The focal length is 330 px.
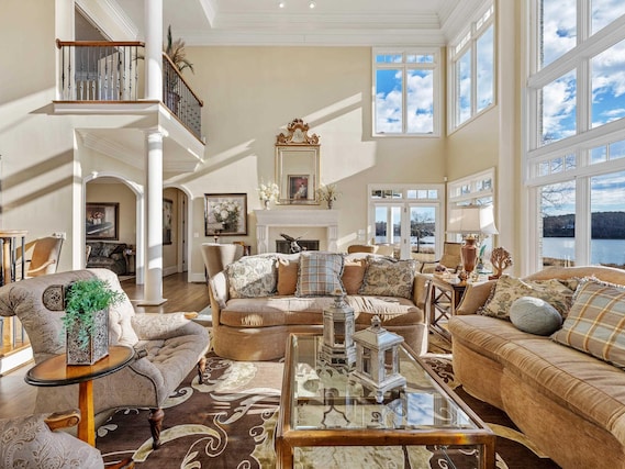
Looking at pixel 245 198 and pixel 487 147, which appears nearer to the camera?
pixel 487 147

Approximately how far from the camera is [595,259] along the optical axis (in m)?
4.00

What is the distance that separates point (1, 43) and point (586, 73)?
8316 millimetres

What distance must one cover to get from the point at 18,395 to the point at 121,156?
503 cm

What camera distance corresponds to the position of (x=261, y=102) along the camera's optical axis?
7822mm

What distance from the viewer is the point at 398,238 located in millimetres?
7916

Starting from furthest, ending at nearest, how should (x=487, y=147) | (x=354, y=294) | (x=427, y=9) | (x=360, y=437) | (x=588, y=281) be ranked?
(x=427, y=9)
(x=487, y=147)
(x=354, y=294)
(x=588, y=281)
(x=360, y=437)

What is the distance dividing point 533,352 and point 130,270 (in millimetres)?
9245

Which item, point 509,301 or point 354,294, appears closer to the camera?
point 509,301

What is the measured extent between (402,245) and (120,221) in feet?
24.5

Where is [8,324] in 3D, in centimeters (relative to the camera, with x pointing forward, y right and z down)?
(342, -320, 95)

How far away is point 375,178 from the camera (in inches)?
310

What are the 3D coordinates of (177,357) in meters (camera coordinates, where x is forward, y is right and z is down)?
(2.12, -0.87, 0.79)

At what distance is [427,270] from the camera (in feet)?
18.4

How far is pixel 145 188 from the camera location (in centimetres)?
518

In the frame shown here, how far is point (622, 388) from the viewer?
61.4 inches

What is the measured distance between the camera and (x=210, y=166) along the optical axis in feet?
25.5

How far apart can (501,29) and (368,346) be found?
5818mm

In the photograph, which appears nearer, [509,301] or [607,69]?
[509,301]

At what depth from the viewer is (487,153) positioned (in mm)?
5938

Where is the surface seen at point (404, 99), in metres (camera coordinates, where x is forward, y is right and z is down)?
(7.94, 2.20, -3.23)

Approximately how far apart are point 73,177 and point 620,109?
7302 millimetres

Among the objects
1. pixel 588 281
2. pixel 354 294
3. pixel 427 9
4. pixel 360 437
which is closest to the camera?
pixel 360 437
